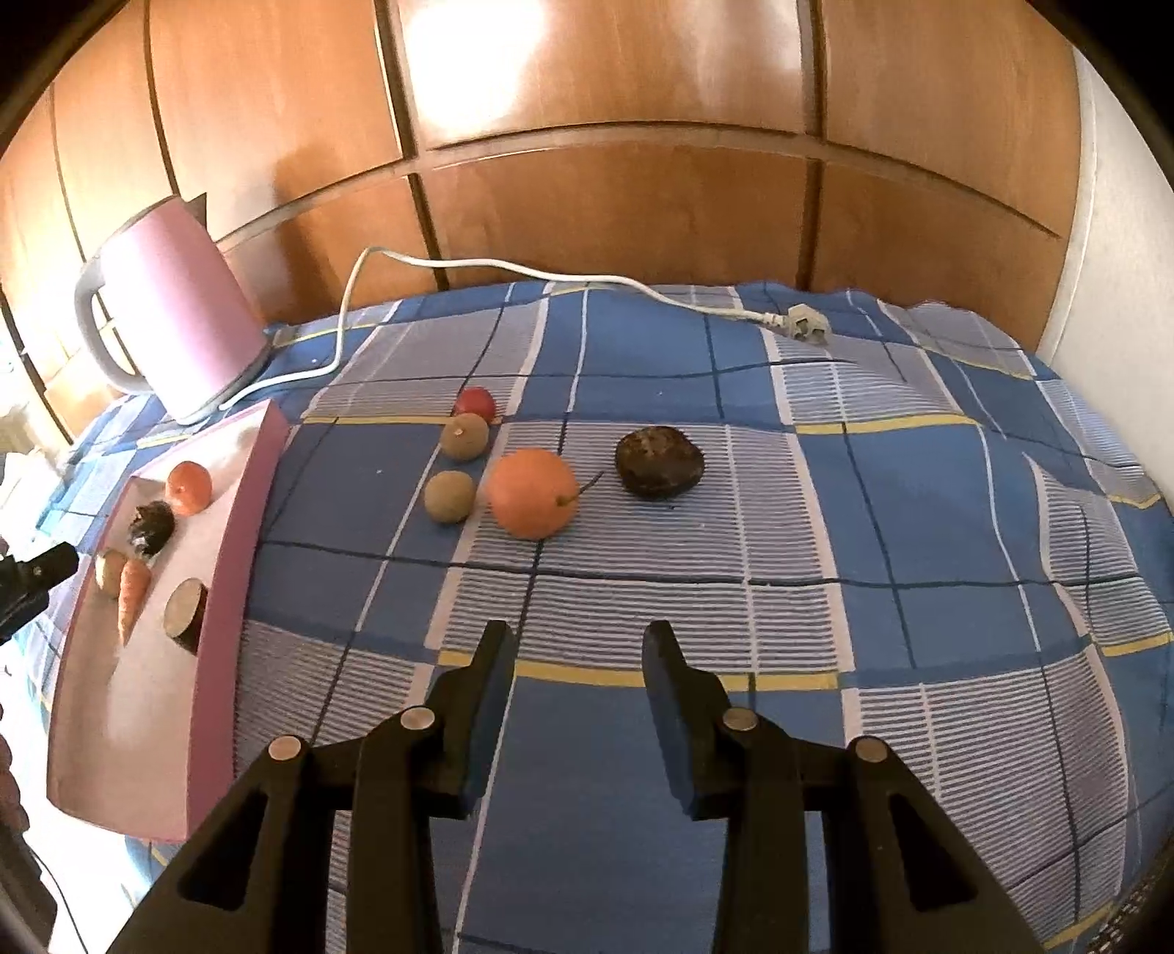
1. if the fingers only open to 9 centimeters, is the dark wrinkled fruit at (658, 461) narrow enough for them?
yep
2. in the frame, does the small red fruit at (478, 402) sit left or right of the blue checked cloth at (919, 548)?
left
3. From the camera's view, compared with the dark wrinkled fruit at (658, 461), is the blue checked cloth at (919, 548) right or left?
right
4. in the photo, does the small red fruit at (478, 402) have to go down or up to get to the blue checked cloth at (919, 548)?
down
